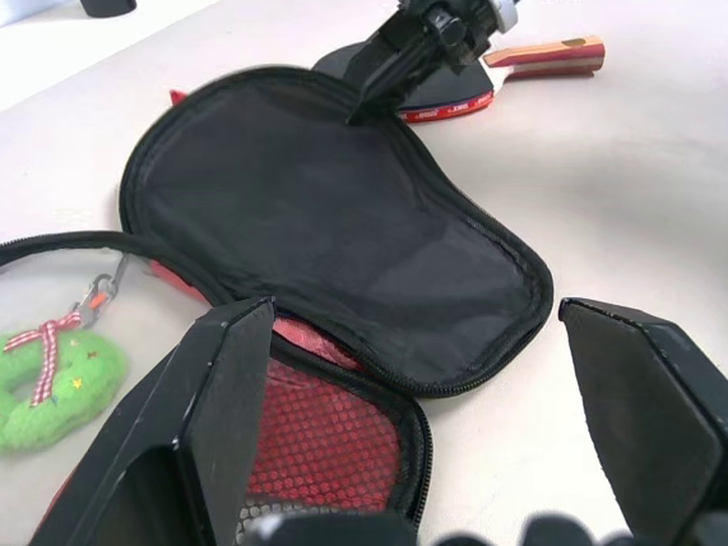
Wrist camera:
### Give me the depth of the spot at x=472, y=324.
24.8 cm

### Is the spot at x=625, y=485 set back farther from the camera than the spot at x=202, y=137? True or false?
False

### Between the spot at x=43, y=405 and the spot at x=242, y=365, what's the distance?
19.2 cm

### Estimate the real-world distance between the spot at x=625, y=485 and the spot at x=522, y=375.
15.4 cm

